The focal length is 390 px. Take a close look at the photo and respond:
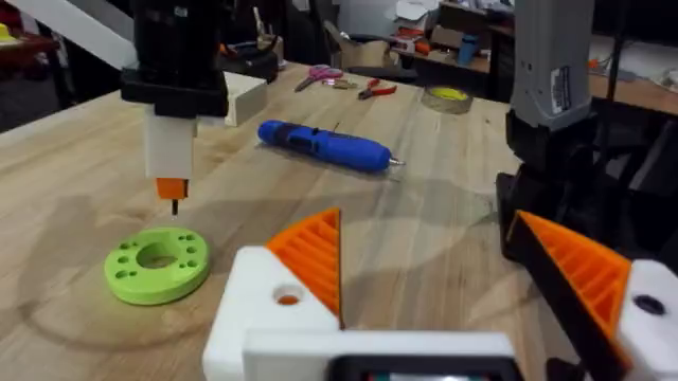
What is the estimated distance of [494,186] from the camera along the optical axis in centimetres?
56.9

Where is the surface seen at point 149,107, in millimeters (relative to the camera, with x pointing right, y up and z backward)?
(-125, 59, -260)

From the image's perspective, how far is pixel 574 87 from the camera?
375 millimetres

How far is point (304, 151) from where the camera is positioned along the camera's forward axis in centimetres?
58.0

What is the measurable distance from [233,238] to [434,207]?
257 millimetres

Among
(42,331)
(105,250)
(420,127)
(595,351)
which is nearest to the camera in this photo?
(595,351)

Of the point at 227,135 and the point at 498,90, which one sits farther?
the point at 498,90

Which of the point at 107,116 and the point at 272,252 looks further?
the point at 107,116

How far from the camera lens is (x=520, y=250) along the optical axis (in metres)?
0.184

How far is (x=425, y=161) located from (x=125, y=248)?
0.436m

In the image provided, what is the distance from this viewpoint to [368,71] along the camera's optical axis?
1160mm

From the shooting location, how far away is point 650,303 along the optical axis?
0.455ft

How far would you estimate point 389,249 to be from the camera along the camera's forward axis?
1.404 feet

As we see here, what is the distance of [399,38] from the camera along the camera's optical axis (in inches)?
75.67

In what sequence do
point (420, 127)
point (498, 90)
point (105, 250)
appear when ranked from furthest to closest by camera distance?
point (498, 90) → point (420, 127) → point (105, 250)

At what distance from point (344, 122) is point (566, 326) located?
1.948 ft

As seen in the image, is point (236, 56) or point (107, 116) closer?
point (107, 116)

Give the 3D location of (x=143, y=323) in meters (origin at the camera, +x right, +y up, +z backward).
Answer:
(-0.158, -0.106, -0.317)

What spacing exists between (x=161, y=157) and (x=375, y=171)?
13.51 inches

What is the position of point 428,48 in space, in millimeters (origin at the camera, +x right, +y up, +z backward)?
(448, 710, -1870)

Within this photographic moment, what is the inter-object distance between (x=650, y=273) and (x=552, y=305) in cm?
3.8

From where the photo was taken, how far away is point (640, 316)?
0.481 ft

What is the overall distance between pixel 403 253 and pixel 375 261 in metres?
0.036
